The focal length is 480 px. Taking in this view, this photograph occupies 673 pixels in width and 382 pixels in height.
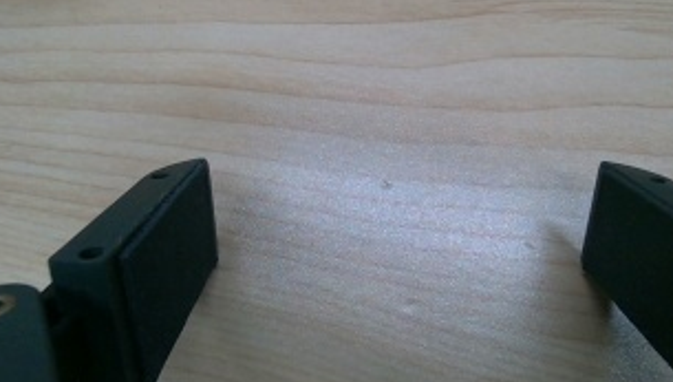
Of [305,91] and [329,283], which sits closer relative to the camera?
[329,283]

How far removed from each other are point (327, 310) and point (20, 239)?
0.075m

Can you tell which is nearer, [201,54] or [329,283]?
[329,283]

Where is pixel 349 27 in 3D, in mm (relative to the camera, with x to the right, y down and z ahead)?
(4, -49, 141)

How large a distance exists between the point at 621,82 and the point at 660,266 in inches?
3.10

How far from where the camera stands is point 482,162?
0.122m

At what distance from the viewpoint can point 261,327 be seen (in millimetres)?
109

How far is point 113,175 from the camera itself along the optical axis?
0.125 meters

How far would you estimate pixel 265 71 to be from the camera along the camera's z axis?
0.136 meters

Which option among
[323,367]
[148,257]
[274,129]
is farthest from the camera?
[274,129]

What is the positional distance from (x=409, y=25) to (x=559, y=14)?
0.046 metres

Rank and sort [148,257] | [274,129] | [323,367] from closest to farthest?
1. [148,257]
2. [323,367]
3. [274,129]

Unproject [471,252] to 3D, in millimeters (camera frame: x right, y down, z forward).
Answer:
(32, 15, 113)

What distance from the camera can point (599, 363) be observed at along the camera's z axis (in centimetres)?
10.2

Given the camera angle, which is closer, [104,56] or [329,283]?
[329,283]

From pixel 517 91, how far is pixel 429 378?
0.258 ft

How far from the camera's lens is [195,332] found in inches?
4.14

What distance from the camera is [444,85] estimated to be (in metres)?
0.132

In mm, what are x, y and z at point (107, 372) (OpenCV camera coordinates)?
(-30, 24, 65)

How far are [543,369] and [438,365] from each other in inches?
0.89

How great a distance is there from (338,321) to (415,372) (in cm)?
2.0

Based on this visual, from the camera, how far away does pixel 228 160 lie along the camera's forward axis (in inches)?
4.92

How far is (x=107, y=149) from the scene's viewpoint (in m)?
0.127
